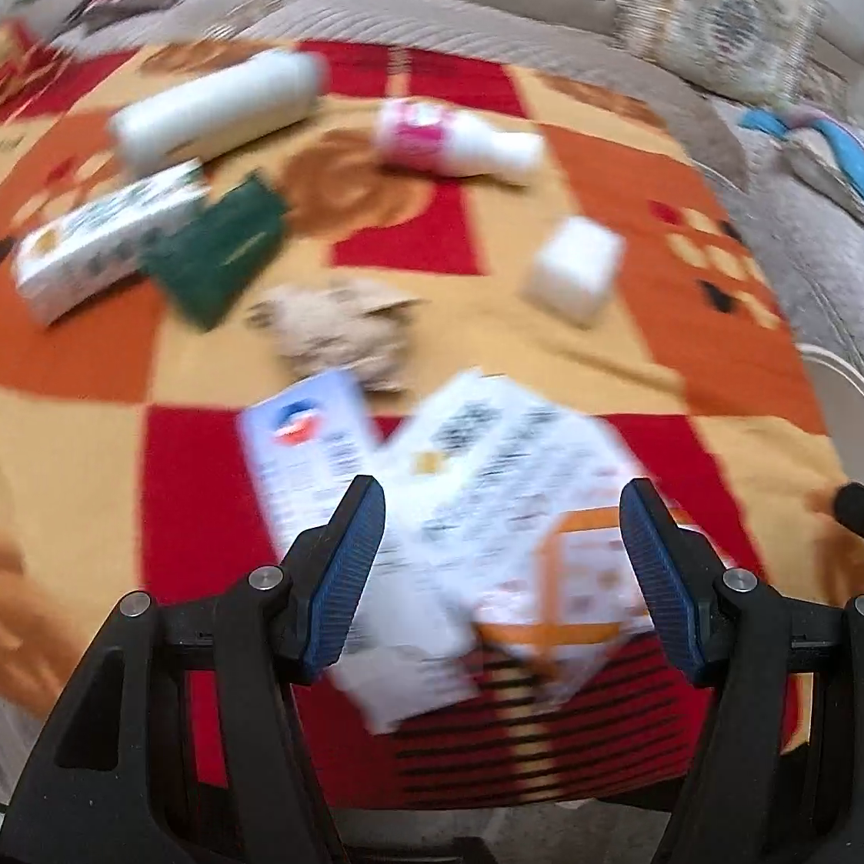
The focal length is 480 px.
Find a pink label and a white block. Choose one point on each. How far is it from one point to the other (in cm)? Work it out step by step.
Pink label: pixel (415, 129), depth ≈ 27.5 cm
White block: pixel (574, 271), depth ≈ 23.9 cm
Offset across the image ≈ 14.1 cm
Depth offset = 27.5 − 23.9 = 3.6 cm
Total distance = √(offset across the image² + depth offset²) = √(14.1² + 3.6²) = 14.6 cm
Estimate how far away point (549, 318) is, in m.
0.257
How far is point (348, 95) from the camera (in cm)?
36.7
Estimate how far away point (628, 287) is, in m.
0.291
